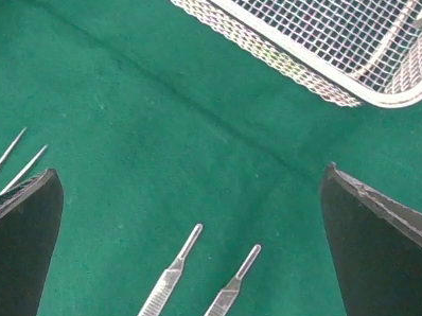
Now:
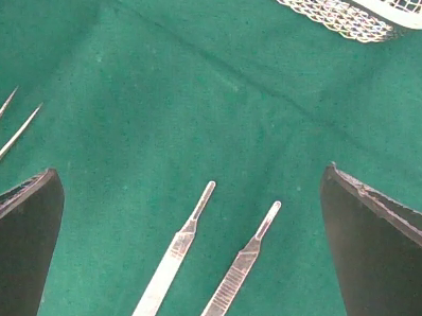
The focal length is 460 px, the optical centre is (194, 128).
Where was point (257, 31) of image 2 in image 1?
[246, 88]
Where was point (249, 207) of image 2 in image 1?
[231, 250]
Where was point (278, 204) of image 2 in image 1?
[258, 247]
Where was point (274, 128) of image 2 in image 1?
[257, 178]
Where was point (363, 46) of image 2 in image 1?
[340, 108]
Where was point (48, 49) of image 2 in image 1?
[54, 94]
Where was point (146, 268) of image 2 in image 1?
[135, 302]
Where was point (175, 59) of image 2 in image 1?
[170, 111]
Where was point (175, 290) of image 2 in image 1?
out of view
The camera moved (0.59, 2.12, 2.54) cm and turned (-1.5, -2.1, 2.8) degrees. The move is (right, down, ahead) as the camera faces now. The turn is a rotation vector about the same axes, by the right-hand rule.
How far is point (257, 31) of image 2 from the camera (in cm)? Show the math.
Match in image 1: (246, 88)
Lens distortion: small
With the camera's turn undone = (246, 88) rotated by (1.5, 2.1, -2.8) degrees = (261, 73)
Disparity in y = 73 - 31 = 42 px
Pixels from centre = 73 - 128 = -55 px
Depth = (focal length * move down - pixels from centre * move ahead) / disparity = (460 * 2.12 - (-55) * 2.54) / 42 = (975.2 - (-139.7)) / 42 = 1114.9 / 42 = 26.5 cm
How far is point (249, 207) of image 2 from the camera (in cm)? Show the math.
Match in image 1: (231, 250)
Lens distortion: small
With the camera's turn undone = (231, 250) rotated by (1.5, 2.1, -2.8) degrees = (253, 235)
Disparity in y = 235 - 207 = 28 px
Pixels from centre = 235 - 128 = 107 px
Depth = (focal length * move down - pixels from centre * move ahead) / disparity = (460 * 2.12 - 107 * 2.54) / 28 = (975.2 - 271.78) / 28 = 703.42 / 28 = 25.1 cm
